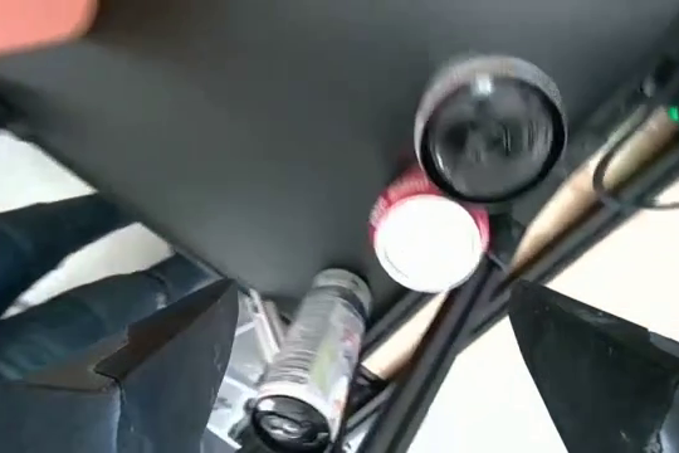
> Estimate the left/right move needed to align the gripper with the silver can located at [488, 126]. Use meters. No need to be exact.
Right 0.05 meters.
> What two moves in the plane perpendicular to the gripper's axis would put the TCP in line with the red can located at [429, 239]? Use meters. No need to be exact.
Right 0.04 meters, down 0.03 meters.
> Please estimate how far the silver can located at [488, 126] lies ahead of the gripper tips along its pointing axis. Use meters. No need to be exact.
Roughly 0.07 meters.
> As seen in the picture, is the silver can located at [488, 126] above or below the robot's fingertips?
Above.
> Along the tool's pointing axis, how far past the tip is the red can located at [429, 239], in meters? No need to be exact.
Roughly 0.11 meters.
